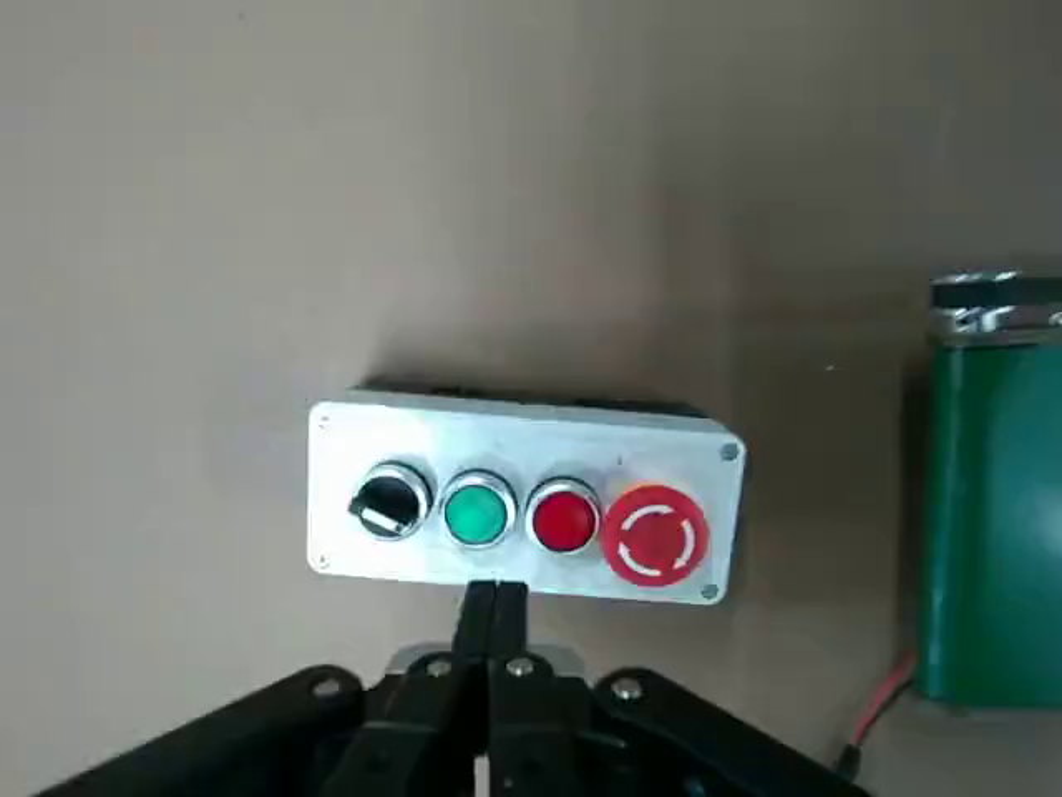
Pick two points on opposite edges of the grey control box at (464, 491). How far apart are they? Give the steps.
True span ~ 16.9 cm
Endpoints: (308, 481), (737, 511)
Apparent span = sqrt((737 - 308)**2 + (511 - 481)**2) = 430 px
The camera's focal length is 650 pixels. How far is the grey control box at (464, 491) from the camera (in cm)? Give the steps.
Depth = focal length * true span / apparent span = 650 * 16.9 / 430 = 25.5 cm
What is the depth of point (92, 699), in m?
0.34
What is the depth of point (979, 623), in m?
0.26
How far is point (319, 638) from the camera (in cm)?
33.6
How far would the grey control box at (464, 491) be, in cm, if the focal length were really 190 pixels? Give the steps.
Depth = focal length * true span / apparent span = 190 * 16.9 / 430 = 7.5 cm
